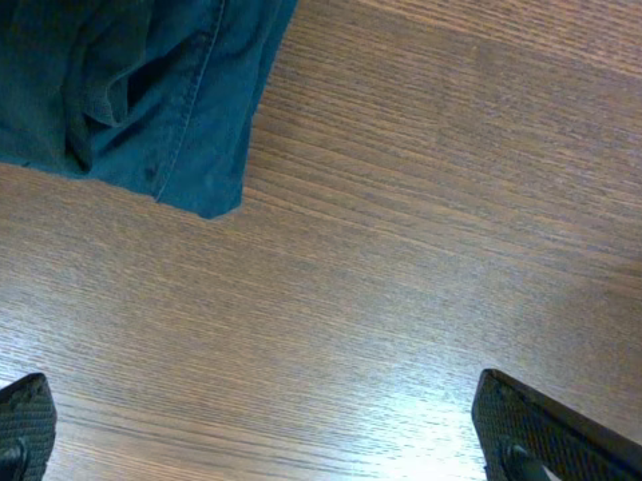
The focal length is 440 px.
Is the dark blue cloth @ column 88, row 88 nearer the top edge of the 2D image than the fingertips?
Yes.
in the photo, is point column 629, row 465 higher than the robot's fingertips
No.
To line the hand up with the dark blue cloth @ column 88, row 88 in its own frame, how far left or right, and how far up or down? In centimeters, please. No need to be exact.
Left: 6 centimeters, then up: 5 centimeters.
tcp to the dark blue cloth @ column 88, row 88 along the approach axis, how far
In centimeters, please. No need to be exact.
Around 9 centimeters.
